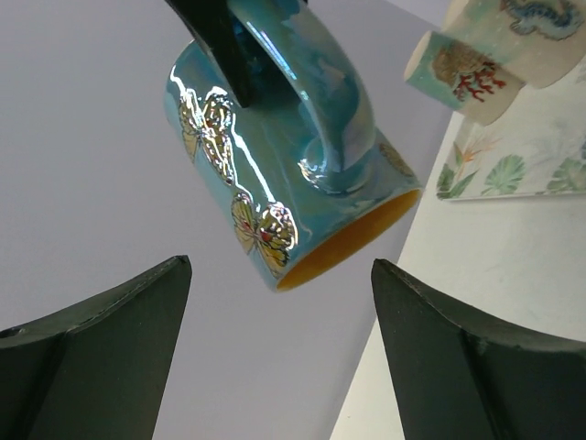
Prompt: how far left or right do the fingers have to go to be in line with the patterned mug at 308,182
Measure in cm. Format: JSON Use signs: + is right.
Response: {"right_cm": 1.1}

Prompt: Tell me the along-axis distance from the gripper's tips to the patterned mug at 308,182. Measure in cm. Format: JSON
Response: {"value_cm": 1.2}

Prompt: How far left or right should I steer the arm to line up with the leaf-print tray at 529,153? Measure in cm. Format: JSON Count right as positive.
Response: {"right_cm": 27.3}

